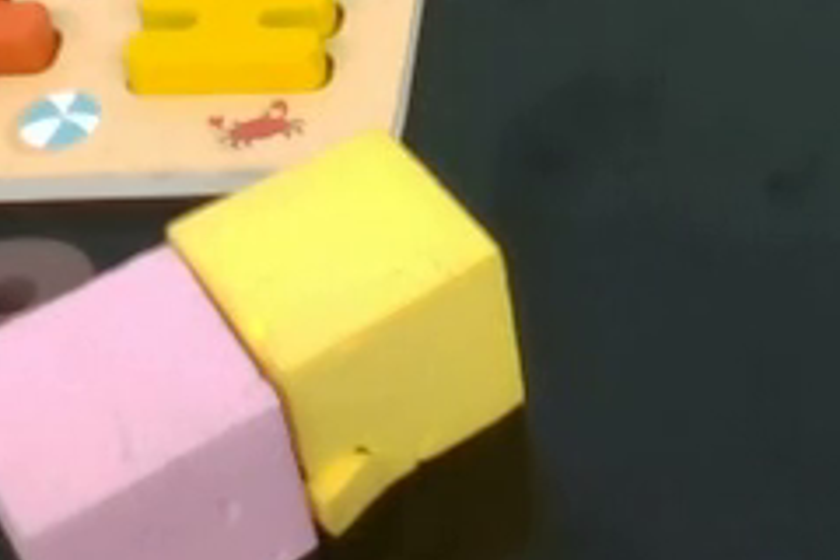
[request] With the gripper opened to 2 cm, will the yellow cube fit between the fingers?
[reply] nope
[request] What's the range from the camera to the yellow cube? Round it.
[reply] 28 cm
